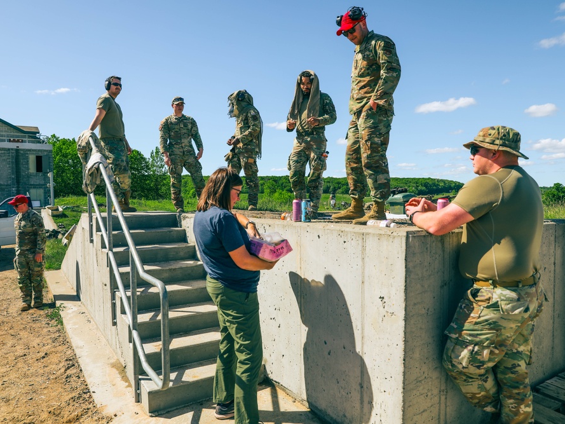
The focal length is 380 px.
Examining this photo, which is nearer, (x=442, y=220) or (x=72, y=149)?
(x=442, y=220)

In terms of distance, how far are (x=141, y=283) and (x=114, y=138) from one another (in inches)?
110

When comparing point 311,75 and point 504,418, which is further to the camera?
point 311,75

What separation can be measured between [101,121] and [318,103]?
353 centimetres

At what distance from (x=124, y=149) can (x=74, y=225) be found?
2.47 meters

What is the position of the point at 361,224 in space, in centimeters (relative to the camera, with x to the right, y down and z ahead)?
(80, 12, 388)

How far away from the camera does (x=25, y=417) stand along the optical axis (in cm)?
354

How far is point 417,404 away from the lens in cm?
270

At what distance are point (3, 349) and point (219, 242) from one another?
433cm

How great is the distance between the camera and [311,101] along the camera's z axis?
19.9 ft

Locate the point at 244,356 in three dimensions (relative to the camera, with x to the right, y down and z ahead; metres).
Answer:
(-0.30, 1.14, 3.02)

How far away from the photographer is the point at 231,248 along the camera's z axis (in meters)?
2.87

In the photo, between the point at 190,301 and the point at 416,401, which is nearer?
the point at 416,401

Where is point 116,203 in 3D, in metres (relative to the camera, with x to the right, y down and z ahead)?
(-1.76, -0.09, 4.03)

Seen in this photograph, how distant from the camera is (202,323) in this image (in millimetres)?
4380

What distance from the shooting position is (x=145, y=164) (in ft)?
176

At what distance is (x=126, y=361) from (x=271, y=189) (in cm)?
2587

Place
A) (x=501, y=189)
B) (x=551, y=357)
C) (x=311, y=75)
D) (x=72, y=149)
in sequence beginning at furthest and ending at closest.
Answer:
1. (x=72, y=149)
2. (x=311, y=75)
3. (x=551, y=357)
4. (x=501, y=189)

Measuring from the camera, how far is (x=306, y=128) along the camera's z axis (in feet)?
20.1

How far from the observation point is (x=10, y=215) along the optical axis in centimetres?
1256

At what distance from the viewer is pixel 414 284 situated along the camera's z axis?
8.53 ft

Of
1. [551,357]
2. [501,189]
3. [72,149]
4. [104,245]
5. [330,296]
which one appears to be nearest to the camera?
[501,189]

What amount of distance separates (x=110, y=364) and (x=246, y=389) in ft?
7.74
